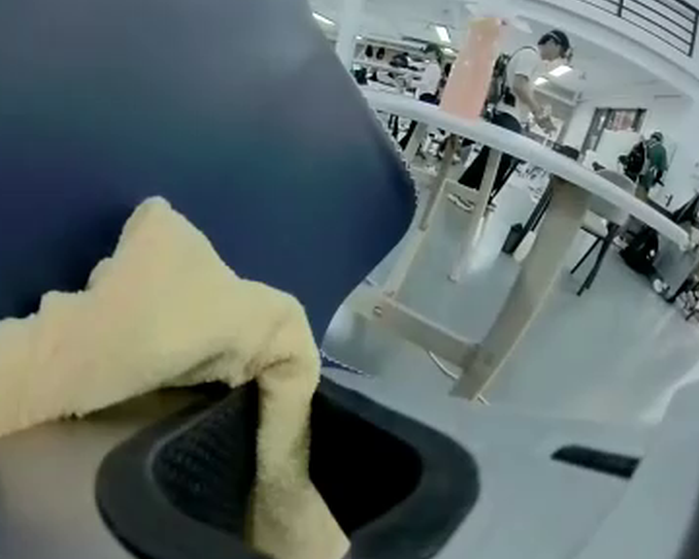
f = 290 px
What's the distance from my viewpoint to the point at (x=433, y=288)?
around 148 cm
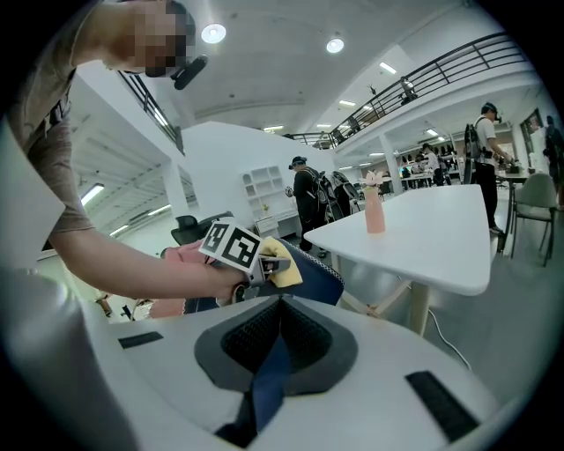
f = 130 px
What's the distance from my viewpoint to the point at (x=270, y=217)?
around 263 cm
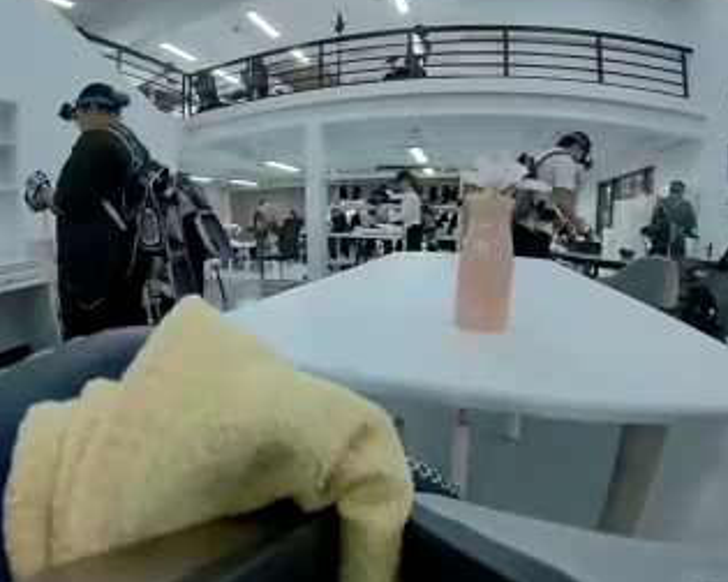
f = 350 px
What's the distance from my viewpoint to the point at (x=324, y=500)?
around 8 cm
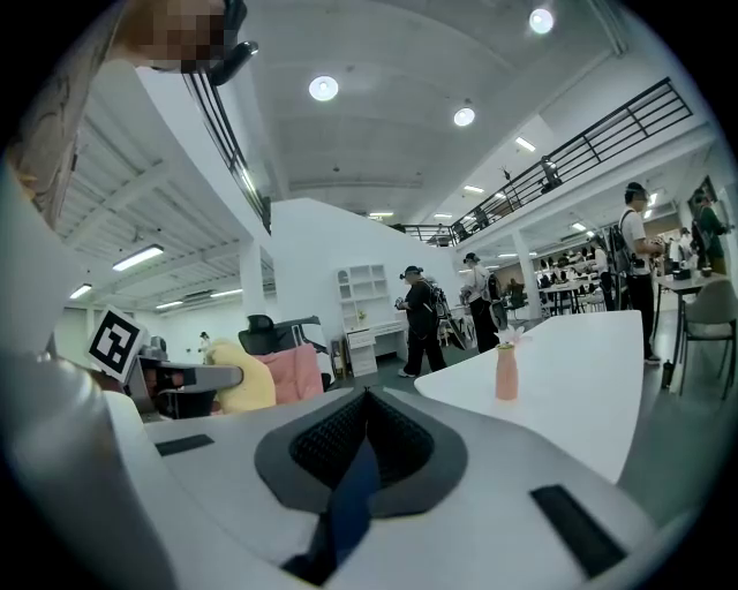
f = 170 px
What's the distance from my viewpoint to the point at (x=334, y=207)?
around 337 cm
